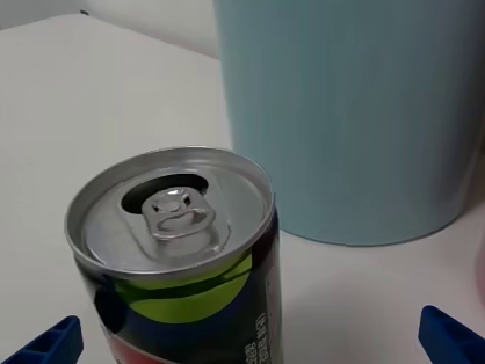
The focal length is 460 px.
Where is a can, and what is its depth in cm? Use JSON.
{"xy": [182, 332], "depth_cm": 10.4}
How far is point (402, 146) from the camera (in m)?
0.210
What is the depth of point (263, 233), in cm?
10.4
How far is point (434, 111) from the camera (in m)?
0.201
